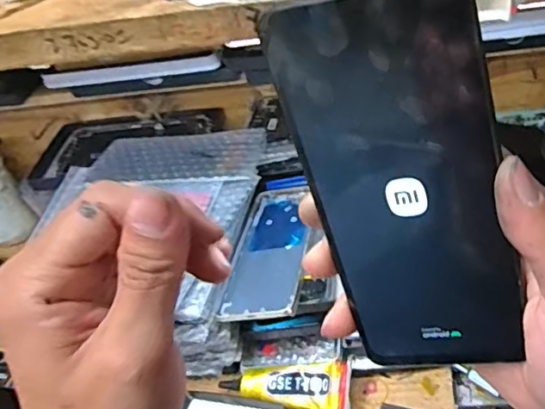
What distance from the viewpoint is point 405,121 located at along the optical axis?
0.599 feet

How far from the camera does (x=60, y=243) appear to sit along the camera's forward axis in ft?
0.719

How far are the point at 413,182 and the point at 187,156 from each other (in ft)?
1.403

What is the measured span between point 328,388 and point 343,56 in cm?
40.6

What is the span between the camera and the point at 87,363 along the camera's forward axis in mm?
214

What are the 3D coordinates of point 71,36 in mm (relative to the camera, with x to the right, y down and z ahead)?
(-84, -75, 264)

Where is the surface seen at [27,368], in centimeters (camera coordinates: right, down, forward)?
(-8.0, 5.5, 21.8)

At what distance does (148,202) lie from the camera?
0.690ft

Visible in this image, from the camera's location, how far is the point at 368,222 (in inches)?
8.22

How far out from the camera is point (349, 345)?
0.534m

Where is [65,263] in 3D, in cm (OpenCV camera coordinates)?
(-7.0, 2.0, 22.0)

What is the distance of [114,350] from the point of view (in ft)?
0.692

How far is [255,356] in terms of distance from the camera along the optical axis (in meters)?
0.559

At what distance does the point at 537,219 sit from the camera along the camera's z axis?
16.7 centimetres

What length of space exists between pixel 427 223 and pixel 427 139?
36 millimetres
